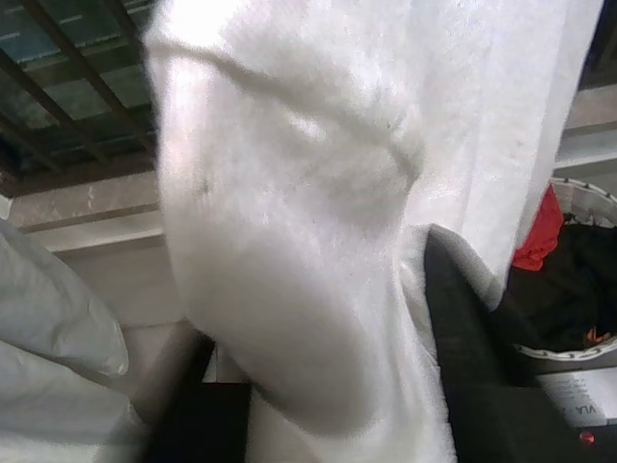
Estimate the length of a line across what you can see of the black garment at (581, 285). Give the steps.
Physical size ≈ 18.4 cm
Edges: (554, 250), (616, 331)
Apparent size = √((616 - 554)² + (331 - 250)²) = 102 px
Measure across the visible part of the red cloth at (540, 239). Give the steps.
Physical size ≈ 12.9 cm
Edges: (526, 269), (558, 205)
Apparent size = √((558 - 526)² + (269 - 205)²) = 72 px
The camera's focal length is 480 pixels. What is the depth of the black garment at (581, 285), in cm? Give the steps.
Depth = focal length × physical size / apparent size = 480 × 18.4 / 102 = 86.6 cm
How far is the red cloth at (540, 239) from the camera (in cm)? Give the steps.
Depth = focal length × physical size / apparent size = 480 × 12.9 / 72 = 86.0 cm
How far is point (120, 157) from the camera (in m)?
1.199
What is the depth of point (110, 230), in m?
1.307
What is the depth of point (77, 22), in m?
0.883
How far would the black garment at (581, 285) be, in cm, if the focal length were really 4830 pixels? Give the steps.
Depth = focal length × physical size / apparent size = 4830 × 18.4 / 102 = 871.3 cm
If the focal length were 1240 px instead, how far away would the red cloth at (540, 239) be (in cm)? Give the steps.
Depth = focal length × physical size / apparent size = 1240 × 12.9 / 72 = 222.2 cm
